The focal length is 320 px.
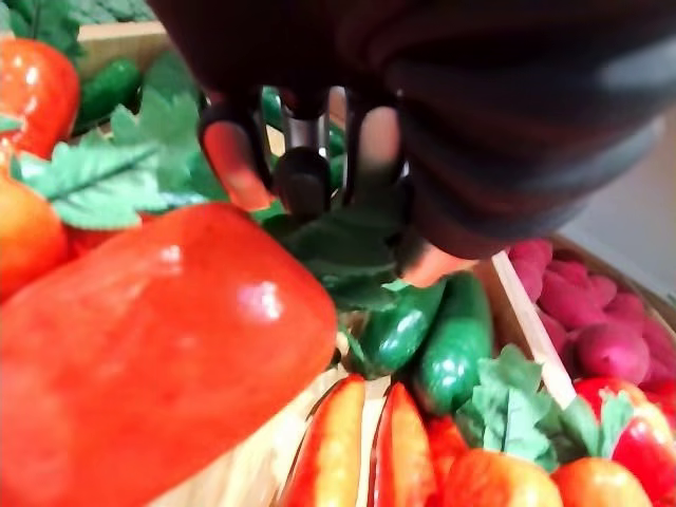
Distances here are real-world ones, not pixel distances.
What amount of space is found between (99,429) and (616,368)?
0.339 m

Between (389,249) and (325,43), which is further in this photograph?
(389,249)

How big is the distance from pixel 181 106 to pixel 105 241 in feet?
0.259

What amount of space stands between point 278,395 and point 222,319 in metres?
0.023

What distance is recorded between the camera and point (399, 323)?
20.2 centimetres

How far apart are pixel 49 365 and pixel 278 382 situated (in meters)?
0.046

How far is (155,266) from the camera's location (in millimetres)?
73

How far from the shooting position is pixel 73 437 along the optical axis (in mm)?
66

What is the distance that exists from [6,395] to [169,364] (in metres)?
0.029

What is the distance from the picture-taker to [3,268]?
0.072 m

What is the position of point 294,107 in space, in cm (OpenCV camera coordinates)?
(-1.8, -5.2, 10.8)

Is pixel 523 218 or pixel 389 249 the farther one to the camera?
pixel 389 249

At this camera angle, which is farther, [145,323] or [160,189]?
[160,189]

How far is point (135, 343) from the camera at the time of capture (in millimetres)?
71

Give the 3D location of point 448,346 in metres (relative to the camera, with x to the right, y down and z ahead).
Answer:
(0.066, 0.055, 0.207)

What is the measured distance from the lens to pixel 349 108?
0.295ft

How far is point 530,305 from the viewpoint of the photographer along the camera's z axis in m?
0.271

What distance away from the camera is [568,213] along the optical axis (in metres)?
0.070

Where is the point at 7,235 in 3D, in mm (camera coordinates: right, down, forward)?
(-77, -6, 72)

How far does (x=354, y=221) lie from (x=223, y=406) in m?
0.060

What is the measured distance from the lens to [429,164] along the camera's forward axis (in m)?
0.068
